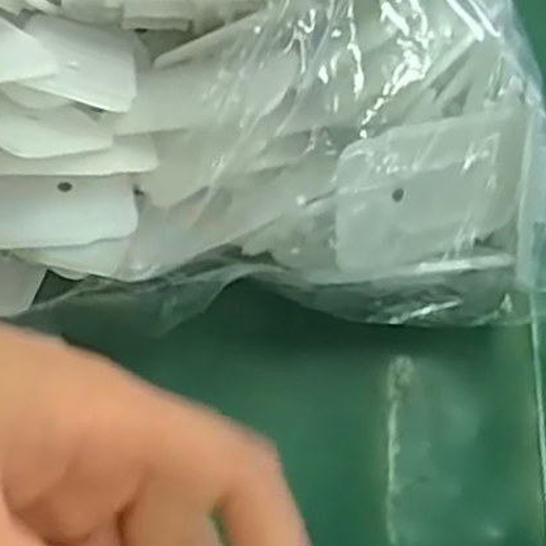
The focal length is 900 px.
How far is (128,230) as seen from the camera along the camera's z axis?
11.50 inches

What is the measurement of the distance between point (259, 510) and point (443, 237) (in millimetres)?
117

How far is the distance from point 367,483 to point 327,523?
0.018 m

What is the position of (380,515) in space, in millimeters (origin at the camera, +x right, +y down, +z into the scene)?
(32, 73, 293)

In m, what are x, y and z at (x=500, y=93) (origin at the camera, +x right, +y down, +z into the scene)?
(0.069, -0.055, 0.275)

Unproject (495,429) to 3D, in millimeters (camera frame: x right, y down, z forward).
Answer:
(72, 50, 310)

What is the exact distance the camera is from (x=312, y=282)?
0.939 ft

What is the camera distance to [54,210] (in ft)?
0.961

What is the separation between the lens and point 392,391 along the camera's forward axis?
0.309 meters

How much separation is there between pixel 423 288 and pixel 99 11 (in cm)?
15.4

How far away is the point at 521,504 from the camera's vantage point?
0.298 metres

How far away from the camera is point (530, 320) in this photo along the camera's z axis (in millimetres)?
294

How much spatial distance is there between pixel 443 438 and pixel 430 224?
7.3 cm

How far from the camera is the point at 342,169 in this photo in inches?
10.56

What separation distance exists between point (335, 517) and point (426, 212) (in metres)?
0.100

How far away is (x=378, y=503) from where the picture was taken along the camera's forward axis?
0.294 metres

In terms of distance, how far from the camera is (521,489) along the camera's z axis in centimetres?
30.0

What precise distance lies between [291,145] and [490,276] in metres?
0.076
